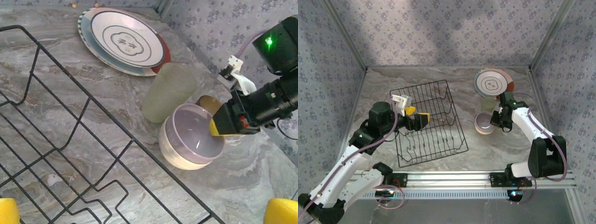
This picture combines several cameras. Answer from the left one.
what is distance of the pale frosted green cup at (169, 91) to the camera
Around 46.4 cm
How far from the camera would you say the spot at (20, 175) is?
Around 34.4 cm
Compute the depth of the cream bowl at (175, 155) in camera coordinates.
Around 43.1 cm
